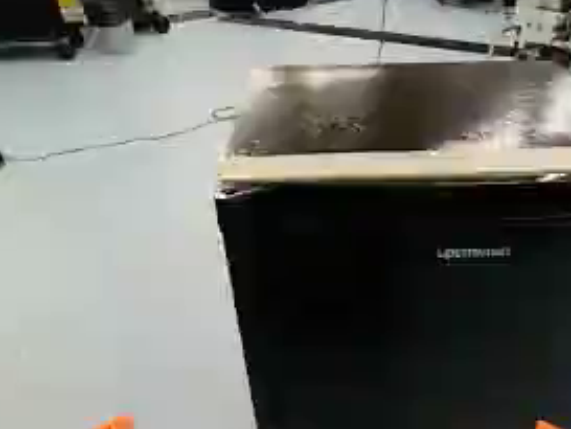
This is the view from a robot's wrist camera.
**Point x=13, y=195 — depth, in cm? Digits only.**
242.8

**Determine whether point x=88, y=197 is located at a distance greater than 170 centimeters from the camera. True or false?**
True

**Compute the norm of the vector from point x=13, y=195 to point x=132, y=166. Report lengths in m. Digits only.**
0.535

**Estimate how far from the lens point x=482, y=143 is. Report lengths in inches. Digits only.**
21.2

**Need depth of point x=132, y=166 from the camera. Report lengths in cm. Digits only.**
264.7

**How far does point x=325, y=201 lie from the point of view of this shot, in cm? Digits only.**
46.2

